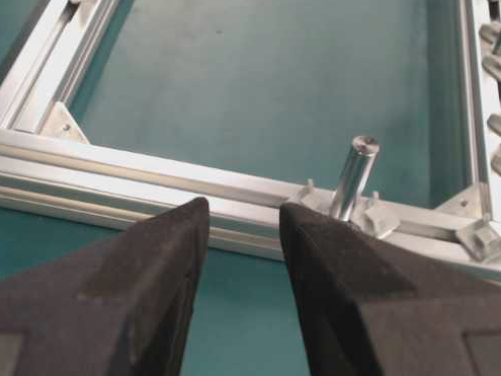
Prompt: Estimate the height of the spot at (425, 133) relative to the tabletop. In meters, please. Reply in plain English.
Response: The spot at (425, 133) is 0.000 m above the tabletop.

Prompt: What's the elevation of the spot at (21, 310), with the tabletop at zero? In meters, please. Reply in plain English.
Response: The spot at (21, 310) is 0.227 m above the tabletop.

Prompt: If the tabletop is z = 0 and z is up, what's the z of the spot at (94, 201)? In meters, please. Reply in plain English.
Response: The spot at (94, 201) is 0.016 m above the tabletop.

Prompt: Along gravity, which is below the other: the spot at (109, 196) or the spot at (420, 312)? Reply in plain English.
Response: Of the spot at (109, 196) and the spot at (420, 312), the spot at (109, 196) is lower.

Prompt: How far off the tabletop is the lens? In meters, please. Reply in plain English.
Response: The lens's height over the tabletop is 0.290 m.

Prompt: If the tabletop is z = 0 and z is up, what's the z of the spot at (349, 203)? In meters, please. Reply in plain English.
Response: Measured up from the tabletop, the spot at (349, 203) is at 0.038 m.

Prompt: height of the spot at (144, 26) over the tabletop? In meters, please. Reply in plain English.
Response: The spot at (144, 26) is 0.000 m above the tabletop.

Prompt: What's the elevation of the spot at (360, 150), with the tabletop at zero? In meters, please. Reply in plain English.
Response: The spot at (360, 150) is 0.076 m above the tabletop.

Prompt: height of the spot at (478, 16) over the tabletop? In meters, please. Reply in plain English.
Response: Measured up from the tabletop, the spot at (478, 16) is at 0.028 m.

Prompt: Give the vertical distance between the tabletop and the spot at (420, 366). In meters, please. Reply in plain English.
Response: Measured up from the tabletop, the spot at (420, 366) is at 0.236 m.

